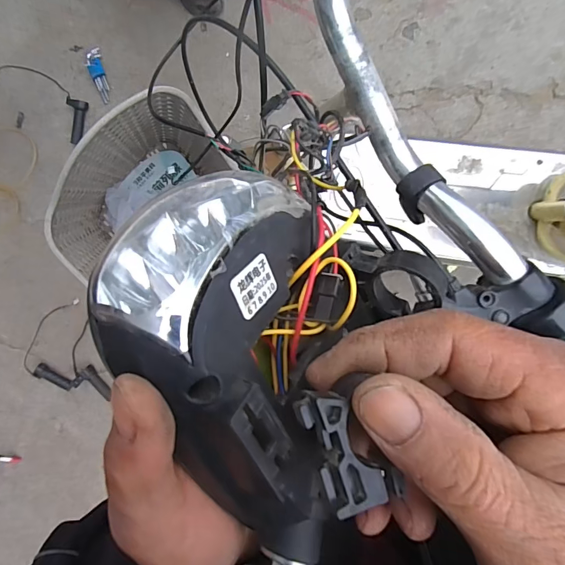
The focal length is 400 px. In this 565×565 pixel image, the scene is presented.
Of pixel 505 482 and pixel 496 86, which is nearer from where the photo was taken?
pixel 505 482

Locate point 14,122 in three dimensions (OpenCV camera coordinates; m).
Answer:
(-0.876, -0.519, 1.123)

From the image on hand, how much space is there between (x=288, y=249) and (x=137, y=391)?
0.242ft

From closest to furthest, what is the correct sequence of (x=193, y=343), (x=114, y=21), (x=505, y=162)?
(x=193, y=343), (x=505, y=162), (x=114, y=21)

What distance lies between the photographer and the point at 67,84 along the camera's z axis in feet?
3.681

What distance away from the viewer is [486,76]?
1.220 m

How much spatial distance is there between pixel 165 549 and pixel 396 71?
53.15 inches

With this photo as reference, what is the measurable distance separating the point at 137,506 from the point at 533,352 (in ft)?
0.414

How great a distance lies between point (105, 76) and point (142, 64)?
12.4 cm

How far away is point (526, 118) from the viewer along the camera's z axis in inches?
48.63

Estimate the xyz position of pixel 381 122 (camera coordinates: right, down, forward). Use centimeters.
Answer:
(6.6, -11.5, 28.8)

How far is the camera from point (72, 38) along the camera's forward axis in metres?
1.104

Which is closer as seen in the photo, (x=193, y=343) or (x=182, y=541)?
(x=193, y=343)

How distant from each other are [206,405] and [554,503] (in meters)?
0.095

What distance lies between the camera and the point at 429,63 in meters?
1.202

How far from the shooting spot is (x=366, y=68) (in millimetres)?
275

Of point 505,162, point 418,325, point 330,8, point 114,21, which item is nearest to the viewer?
point 418,325

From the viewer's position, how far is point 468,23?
46.58 inches

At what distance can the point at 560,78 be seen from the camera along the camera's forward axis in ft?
4.009

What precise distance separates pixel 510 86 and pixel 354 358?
1.384m

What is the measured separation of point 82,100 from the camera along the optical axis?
111.6 centimetres

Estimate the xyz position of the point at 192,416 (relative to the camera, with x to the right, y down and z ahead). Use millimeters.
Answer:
(-29, 40, 126)

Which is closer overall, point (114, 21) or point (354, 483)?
point (354, 483)
